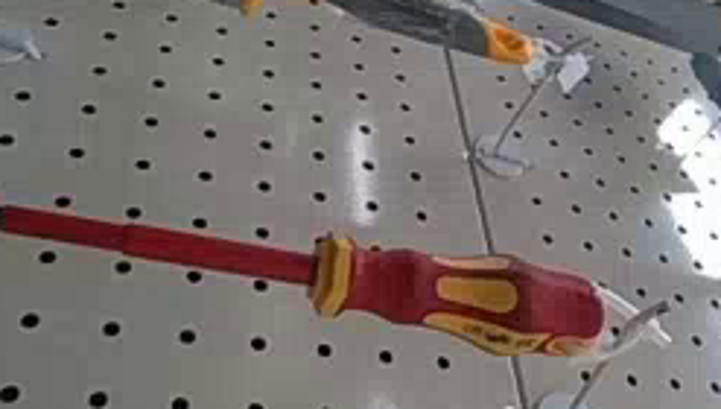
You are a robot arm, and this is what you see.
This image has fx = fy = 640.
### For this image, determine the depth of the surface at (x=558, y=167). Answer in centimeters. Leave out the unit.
42.4

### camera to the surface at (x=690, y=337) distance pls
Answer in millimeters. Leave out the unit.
364

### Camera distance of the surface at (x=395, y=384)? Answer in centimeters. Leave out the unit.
27.8

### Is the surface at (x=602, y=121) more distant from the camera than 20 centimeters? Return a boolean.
True

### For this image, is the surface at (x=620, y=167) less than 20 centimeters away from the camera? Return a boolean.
False

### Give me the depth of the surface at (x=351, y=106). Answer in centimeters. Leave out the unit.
38.7

